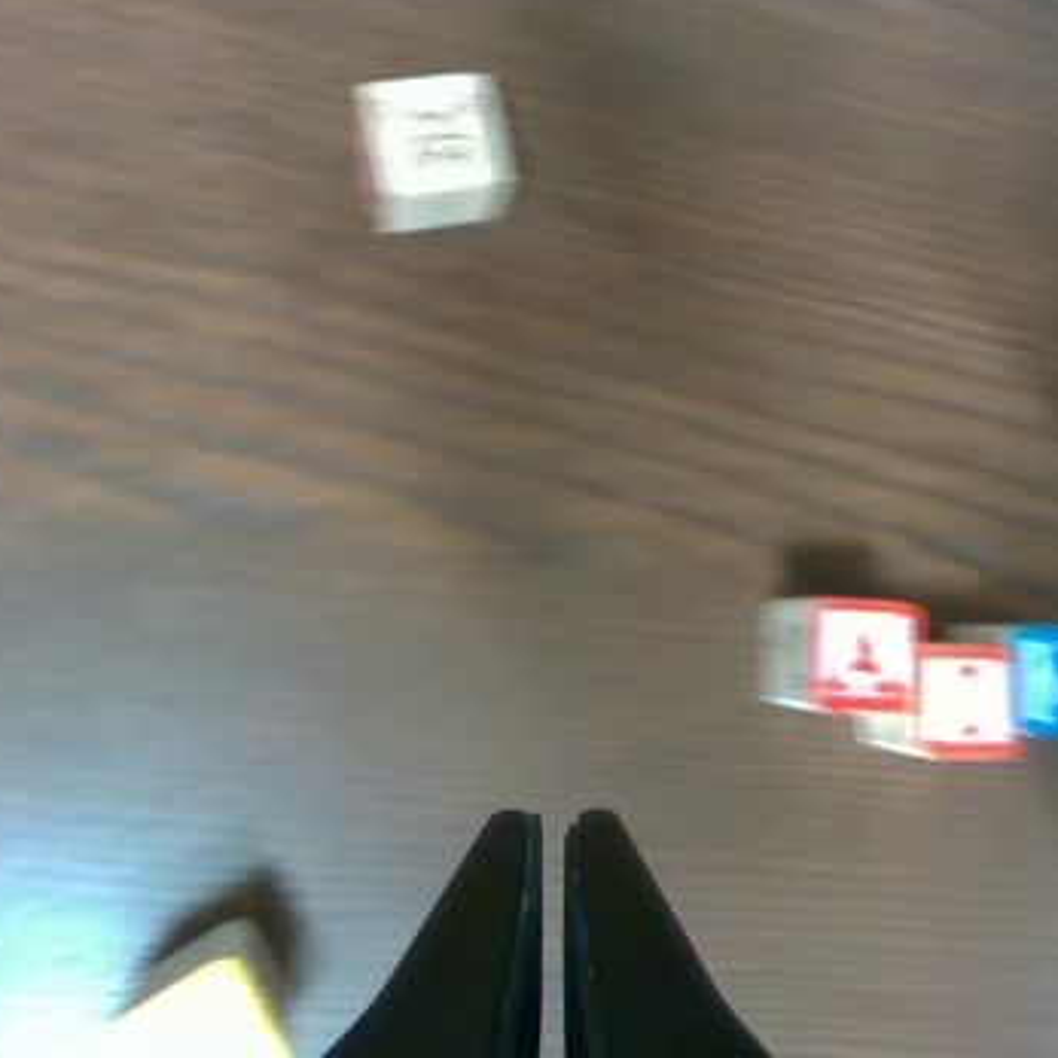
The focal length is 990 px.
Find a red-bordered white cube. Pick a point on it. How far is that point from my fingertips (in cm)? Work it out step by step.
Where the fingertips would meet: at (539, 861), depth ≈ 9.5 cm
Red-bordered white cube: at (839, 641), depth ≈ 26.2 cm
Ahead = object depth - fingertip depth = 26.2 - 9.5 = 16.7 cm
Right of the fingertips ≈ 7.8 cm
Down from the fingertips ≈ 0.1 cm
Straight-line distance = √(ahead² + right² + down²) = √(16.7² + 7.8² + 0.1²) = 18.4 cm
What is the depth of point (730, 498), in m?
0.292
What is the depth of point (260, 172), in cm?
27.2
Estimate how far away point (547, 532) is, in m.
0.279
